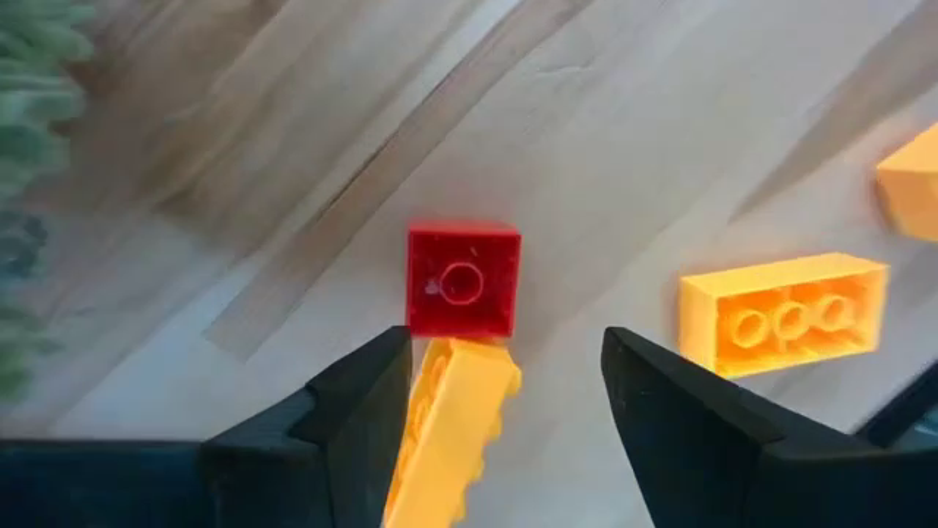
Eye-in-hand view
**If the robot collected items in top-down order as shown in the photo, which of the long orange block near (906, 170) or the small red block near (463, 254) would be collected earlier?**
the long orange block

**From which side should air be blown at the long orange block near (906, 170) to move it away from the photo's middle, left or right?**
left

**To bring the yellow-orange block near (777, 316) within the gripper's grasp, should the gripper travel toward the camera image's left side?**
no

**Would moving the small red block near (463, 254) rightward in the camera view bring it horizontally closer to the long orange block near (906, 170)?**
yes

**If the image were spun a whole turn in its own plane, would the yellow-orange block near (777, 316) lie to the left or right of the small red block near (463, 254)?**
right

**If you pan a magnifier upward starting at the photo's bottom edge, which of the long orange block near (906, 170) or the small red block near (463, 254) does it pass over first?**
the small red block

